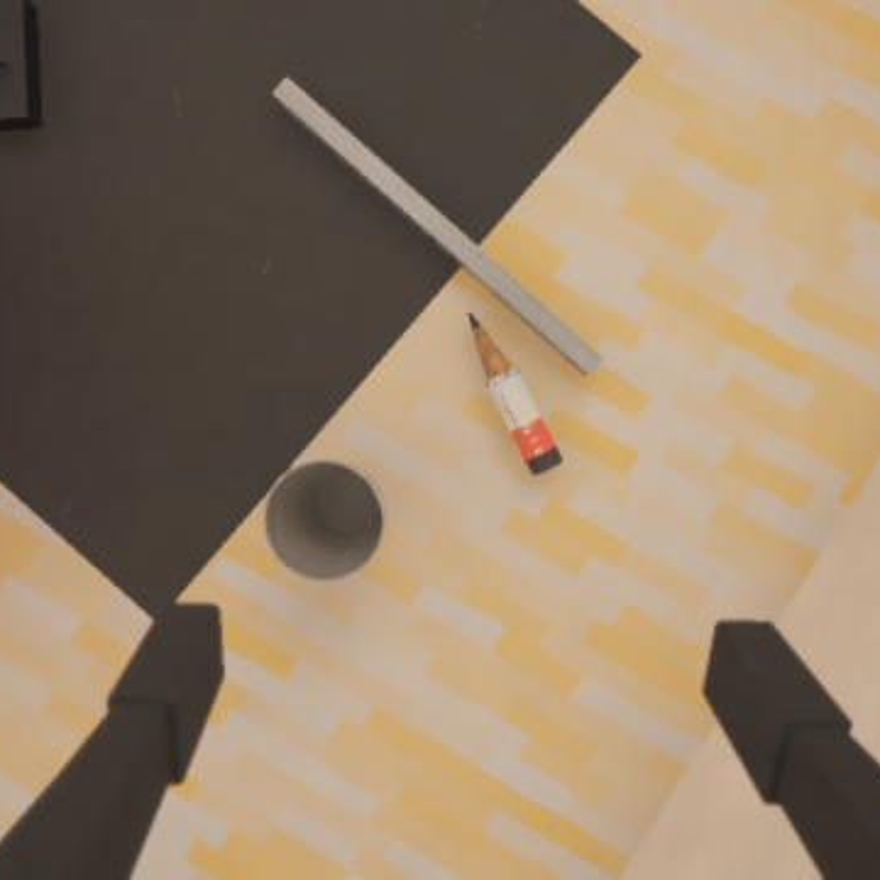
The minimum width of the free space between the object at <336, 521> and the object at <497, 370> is 7.6 centimeters.
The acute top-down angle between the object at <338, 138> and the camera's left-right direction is 42 deg.
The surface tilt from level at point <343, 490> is 0 deg.
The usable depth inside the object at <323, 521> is 7.6 centimeters.
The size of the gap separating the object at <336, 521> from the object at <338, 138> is 11.6 centimeters.
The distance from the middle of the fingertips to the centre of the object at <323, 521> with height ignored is 6.2 centimeters.
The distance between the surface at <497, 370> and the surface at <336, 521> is 12.1 centimeters.
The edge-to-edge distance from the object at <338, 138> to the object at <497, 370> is 1.6 centimeters.
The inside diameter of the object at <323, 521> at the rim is 5.3 centimeters.
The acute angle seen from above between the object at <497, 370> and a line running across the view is 63 deg.
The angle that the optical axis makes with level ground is 88 deg.
